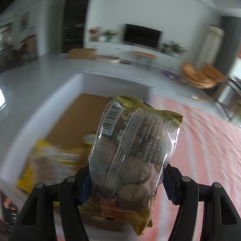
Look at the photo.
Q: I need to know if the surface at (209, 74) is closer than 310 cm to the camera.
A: yes
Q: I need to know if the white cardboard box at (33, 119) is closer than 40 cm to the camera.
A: yes
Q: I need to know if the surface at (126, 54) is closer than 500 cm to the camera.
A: yes
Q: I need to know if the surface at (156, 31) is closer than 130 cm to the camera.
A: no
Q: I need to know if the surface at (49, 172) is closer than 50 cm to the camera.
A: yes
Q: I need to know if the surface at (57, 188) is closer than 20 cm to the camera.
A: yes
